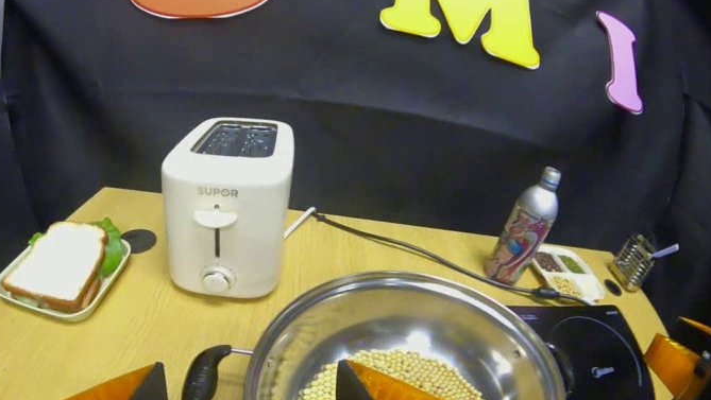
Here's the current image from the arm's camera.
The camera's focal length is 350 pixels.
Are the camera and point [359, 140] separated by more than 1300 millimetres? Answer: no
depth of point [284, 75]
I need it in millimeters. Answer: 539 millimetres
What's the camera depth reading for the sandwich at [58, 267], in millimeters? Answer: 240 millimetres
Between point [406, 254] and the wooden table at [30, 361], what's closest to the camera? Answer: the wooden table at [30, 361]
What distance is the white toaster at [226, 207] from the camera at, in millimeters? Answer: 272 millimetres
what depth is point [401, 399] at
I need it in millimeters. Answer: 111 millimetres
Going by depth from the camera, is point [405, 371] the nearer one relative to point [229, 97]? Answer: yes
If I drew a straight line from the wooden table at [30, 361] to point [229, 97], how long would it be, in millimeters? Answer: 528 millimetres
